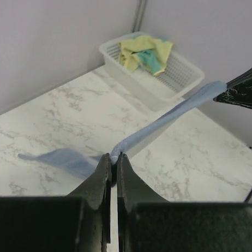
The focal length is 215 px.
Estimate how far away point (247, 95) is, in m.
0.259
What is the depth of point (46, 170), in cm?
59.4
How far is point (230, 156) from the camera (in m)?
0.724
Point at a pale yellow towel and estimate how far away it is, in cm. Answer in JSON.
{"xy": [138, 49], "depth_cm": 88.0}
